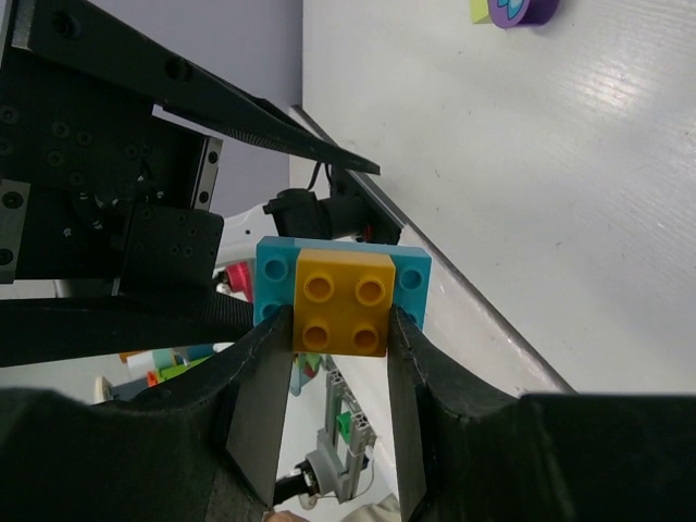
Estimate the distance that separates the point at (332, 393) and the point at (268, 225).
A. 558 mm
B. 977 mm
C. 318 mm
A. 558 mm
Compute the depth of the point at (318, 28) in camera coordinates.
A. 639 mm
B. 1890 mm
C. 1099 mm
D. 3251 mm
A. 639 mm
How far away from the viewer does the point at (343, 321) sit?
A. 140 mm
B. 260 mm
A. 140 mm
